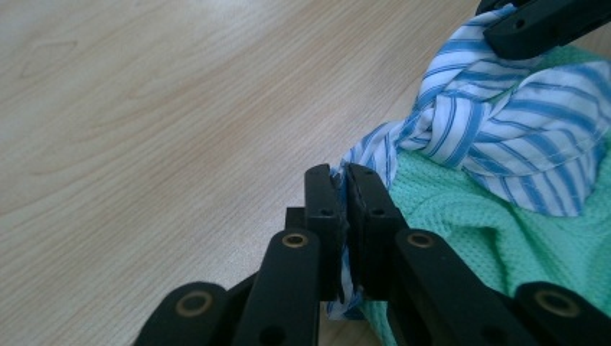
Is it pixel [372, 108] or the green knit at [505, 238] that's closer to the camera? green knit at [505, 238]
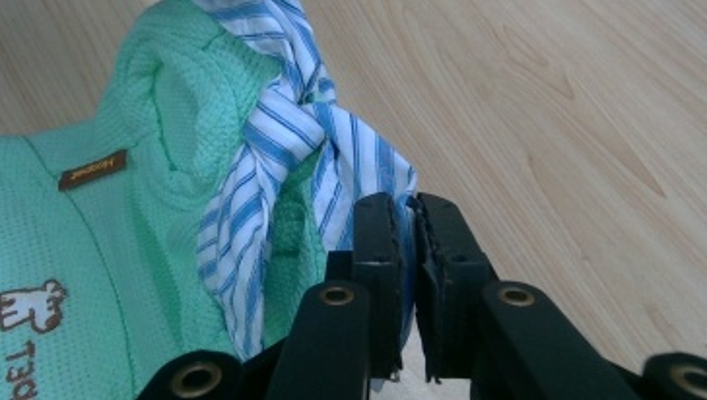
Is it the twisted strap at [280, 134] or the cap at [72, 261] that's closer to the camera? twisted strap
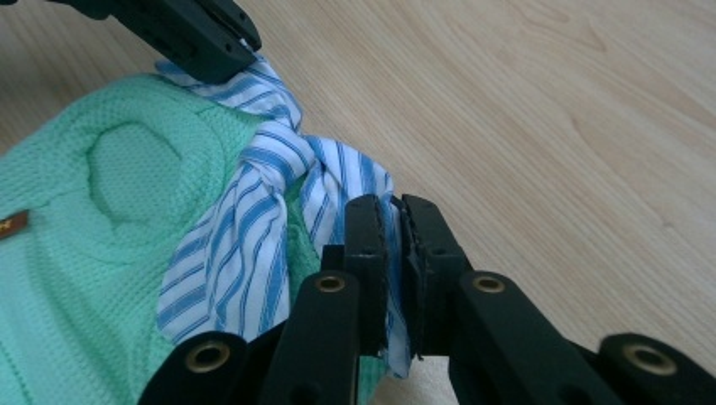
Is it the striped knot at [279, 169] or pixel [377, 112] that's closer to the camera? striped knot at [279, 169]
